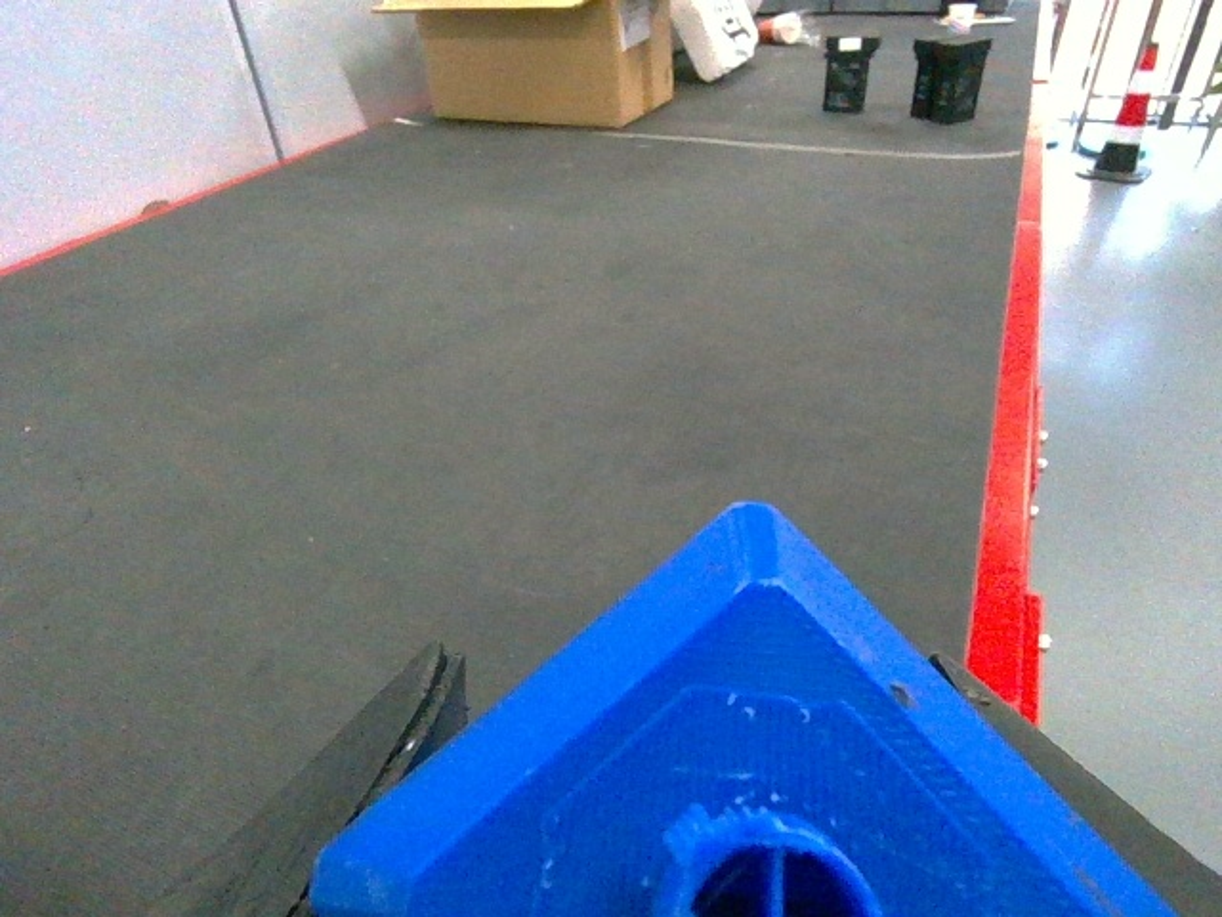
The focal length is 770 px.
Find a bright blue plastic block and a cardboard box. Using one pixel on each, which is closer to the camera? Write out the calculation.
Bright blue plastic block: at (739, 749), depth ≈ 6.3 cm
Cardboard box: at (613, 48), depth ≈ 142.5 cm
Depths: 6.3 < 142.5
Closer to the camera: bright blue plastic block
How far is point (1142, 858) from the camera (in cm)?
6.1
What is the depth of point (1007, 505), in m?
0.565
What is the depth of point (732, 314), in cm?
84.4
